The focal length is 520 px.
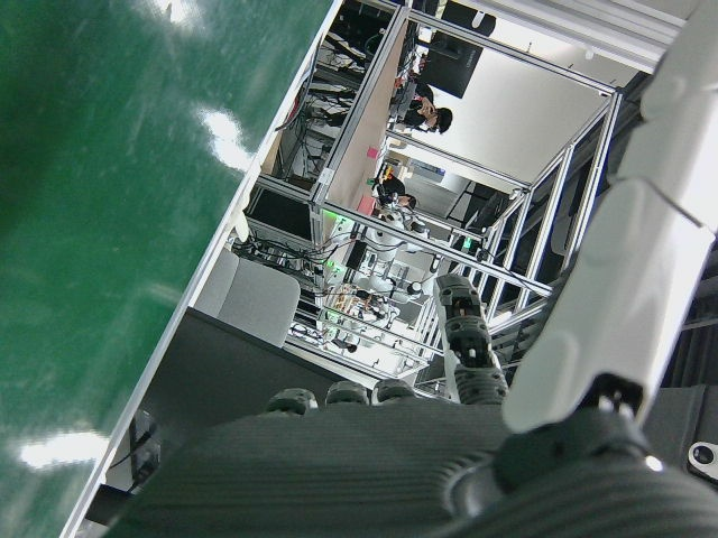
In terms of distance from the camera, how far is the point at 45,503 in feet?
0.626

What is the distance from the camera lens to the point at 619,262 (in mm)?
74

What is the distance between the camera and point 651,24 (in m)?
0.555

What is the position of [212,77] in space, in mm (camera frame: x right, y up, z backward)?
(-53, 70, -186)

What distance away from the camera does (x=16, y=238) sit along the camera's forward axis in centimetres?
11.8

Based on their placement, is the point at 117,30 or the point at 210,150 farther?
the point at 210,150

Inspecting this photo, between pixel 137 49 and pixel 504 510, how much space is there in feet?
0.440

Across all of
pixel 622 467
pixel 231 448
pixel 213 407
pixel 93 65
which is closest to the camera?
pixel 622 467

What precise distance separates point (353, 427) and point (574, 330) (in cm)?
4.0

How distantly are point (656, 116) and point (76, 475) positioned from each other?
232 mm

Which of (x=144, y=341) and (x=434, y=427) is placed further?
(x=144, y=341)

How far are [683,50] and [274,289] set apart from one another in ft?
5.955

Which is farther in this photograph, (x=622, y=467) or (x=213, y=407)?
(x=213, y=407)

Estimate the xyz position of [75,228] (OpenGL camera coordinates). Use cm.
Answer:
(-7.7, 1.2, -14.0)

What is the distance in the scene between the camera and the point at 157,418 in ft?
2.001

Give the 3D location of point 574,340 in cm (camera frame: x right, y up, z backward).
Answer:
(3.1, -1.0, -7.4)

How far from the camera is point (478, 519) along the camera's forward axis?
0.068 m

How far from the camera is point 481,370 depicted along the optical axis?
0.184 meters

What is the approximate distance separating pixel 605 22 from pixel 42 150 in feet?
1.982

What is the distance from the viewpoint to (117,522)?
77 millimetres

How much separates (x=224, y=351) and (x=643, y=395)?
1.567ft

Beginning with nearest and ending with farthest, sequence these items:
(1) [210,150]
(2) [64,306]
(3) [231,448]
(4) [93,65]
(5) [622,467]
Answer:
(5) [622,467], (3) [231,448], (4) [93,65], (2) [64,306], (1) [210,150]

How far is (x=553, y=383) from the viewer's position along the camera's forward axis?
0.075 metres
